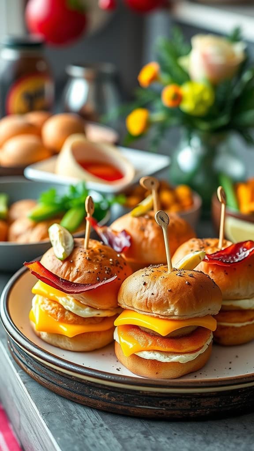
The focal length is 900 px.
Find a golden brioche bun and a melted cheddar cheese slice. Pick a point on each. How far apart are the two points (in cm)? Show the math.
Golden brioche bun: at (170, 293), depth: about 62.5 cm
Melted cheddar cheese slice: at (162, 322), depth: about 62.7 cm
Offset across the image: about 2.1 cm
Depth offset = 62.7 - 62.5 = 0.2 cm
Distance = sqrt(offset across the image^2 + depth offset^2) = sqrt(2.1^2 + 0.2^2) = 2.1 cm
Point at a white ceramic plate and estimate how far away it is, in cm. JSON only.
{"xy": [132, 155], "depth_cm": 101.6}
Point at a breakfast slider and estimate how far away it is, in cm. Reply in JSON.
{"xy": [166, 319], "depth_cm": 62.8}
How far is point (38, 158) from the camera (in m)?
0.997
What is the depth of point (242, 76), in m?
0.947
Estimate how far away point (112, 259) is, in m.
0.681
